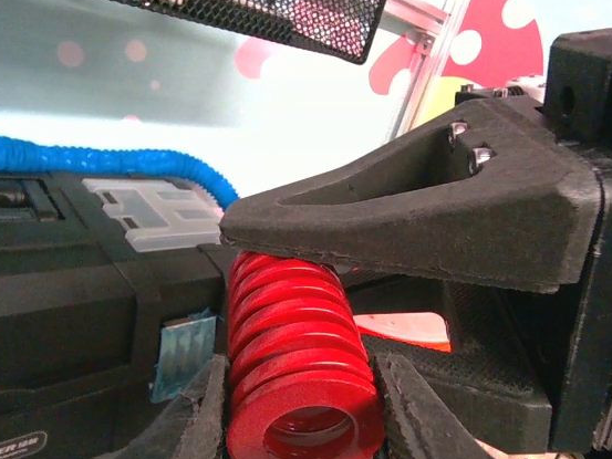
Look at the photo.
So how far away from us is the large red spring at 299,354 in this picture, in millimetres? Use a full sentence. Seen from the camera, the large red spring at 299,354 lies at a depth of 80 millimetres.
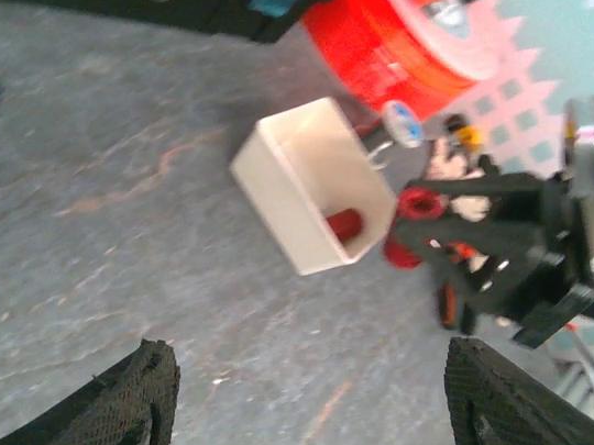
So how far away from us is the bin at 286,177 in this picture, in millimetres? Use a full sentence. Seen from the camera, the bin at 286,177 lies at a depth of 372 millimetres.
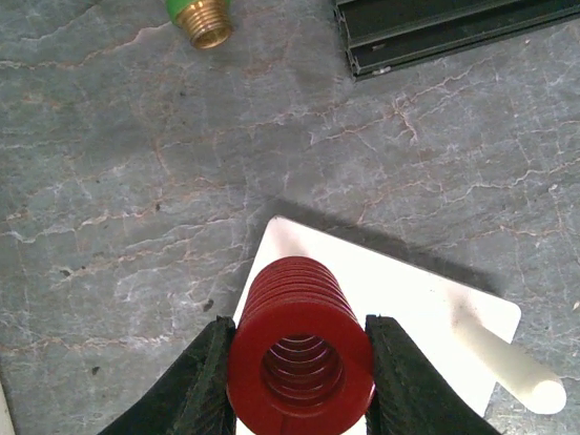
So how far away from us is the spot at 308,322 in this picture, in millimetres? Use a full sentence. Seen from the camera, the spot at 308,322 lies at a depth of 83 millimetres.
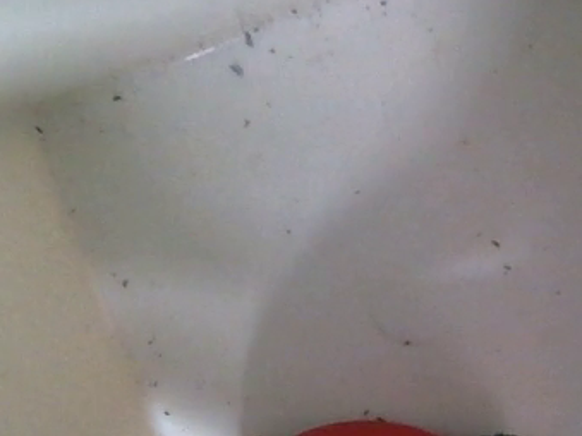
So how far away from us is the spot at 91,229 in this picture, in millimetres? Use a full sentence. Seen from the camera, the spot at 91,229 lies at a depth of 100 millimetres.
